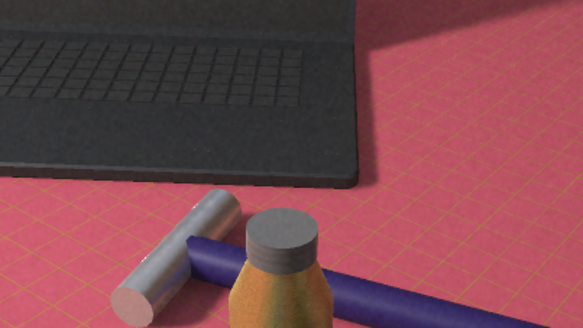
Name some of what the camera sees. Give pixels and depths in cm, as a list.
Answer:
- hammer [447,325]: 48.4 cm

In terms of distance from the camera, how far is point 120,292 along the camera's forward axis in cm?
50.4

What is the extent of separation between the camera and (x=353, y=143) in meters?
0.671

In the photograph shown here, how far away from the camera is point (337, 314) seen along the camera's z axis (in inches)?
19.99

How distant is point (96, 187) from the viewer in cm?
63.7

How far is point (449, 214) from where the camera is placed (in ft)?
2.014

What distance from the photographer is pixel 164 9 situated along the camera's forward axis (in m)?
0.833

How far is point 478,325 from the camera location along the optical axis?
18.88 inches
